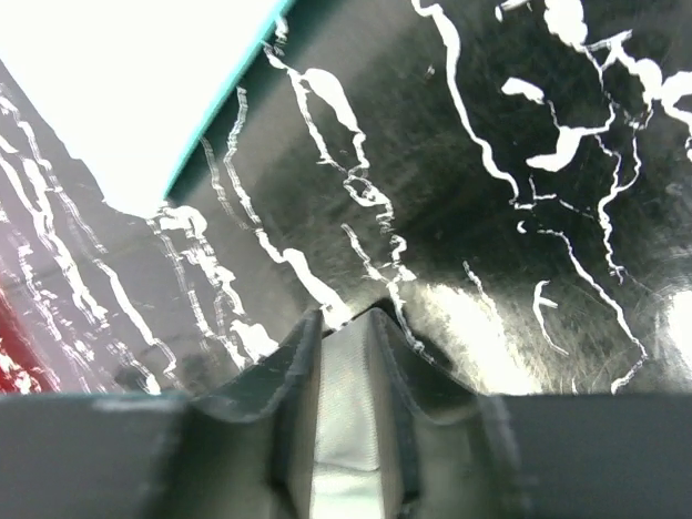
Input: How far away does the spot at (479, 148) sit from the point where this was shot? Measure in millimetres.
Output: About 136 millimetres.
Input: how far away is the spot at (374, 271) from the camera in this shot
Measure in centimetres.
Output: About 17.2 centimetres.
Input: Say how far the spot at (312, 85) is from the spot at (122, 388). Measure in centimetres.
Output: About 27.5 centimetres.
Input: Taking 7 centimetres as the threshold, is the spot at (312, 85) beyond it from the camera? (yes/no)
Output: Yes.
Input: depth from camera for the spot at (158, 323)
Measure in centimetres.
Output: About 26.4 centimetres.
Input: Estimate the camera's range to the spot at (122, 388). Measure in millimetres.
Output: About 320 millimetres.
